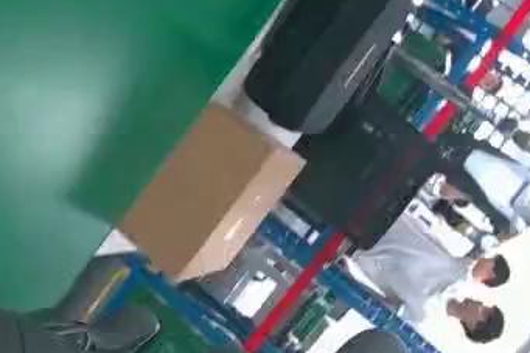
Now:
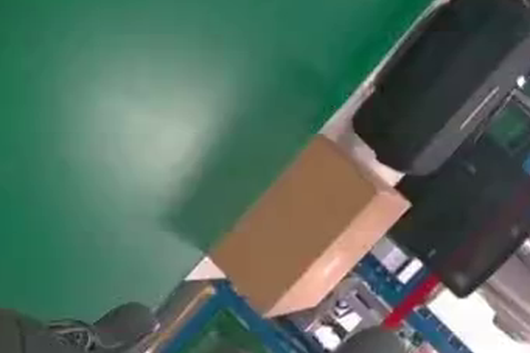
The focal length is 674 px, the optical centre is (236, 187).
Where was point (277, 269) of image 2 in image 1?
[183, 237]
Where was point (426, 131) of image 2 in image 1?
[312, 91]
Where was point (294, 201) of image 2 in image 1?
[194, 167]
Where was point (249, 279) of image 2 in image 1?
[158, 249]
